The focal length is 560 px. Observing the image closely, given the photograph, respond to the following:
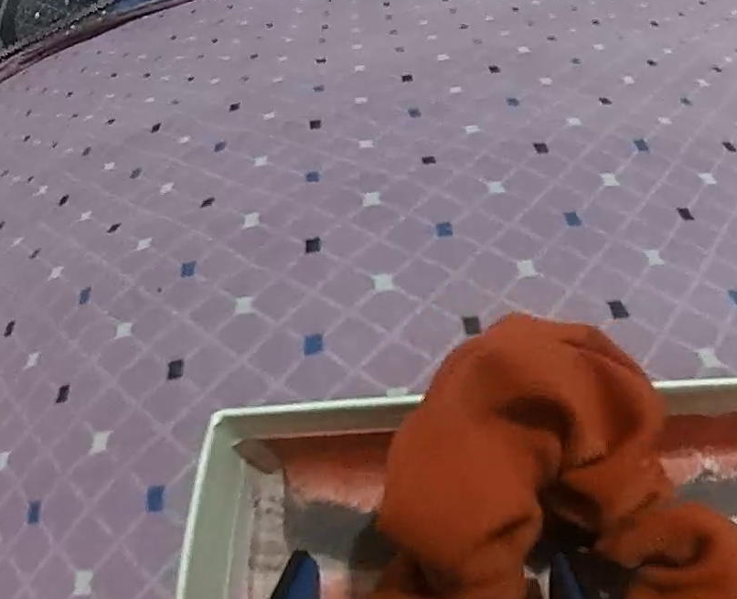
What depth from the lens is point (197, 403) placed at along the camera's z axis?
0.592ft

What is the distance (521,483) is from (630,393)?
0.03 meters

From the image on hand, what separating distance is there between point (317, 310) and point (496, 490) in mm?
121

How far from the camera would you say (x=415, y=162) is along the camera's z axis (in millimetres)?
259

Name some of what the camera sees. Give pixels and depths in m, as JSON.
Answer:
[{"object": "purple diamond-pattern bedspread", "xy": [383, 178], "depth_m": 0.253}, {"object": "orange scrunchie", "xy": [522, 471], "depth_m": 0.096}, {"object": "white-rimmed tray", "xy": [210, 505], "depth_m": 0.127}]

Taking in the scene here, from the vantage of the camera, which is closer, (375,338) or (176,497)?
(176,497)

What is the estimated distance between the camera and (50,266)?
261 millimetres

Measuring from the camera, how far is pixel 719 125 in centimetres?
26.2

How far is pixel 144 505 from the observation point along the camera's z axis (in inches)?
6.19

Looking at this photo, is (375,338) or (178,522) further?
(375,338)

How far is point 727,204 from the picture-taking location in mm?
217

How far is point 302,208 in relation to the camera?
24.6 centimetres

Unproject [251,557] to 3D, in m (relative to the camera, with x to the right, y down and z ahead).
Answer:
(-0.034, 0.068, 0.140)

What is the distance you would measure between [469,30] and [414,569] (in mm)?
387

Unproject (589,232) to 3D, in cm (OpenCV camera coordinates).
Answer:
(8.7, -2.9, 21.3)

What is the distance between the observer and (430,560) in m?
0.09

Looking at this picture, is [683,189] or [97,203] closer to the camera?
[683,189]
